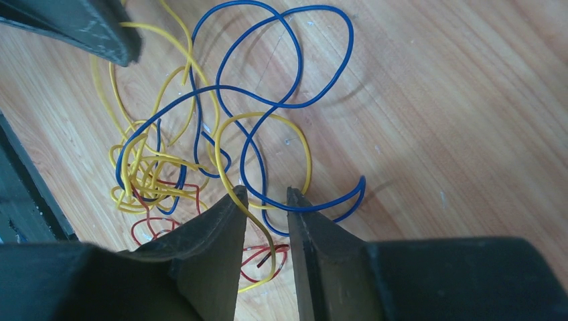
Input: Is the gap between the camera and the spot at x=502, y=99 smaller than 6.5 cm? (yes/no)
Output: No
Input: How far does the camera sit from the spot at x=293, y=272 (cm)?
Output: Approximately 16.4 cm
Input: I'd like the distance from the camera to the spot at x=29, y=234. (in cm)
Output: Approximately 32.1 cm
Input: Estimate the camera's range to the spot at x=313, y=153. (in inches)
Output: Approximately 5.6 in
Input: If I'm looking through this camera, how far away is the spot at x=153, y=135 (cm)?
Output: Approximately 19.4 cm
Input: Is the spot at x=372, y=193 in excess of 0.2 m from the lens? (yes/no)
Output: No
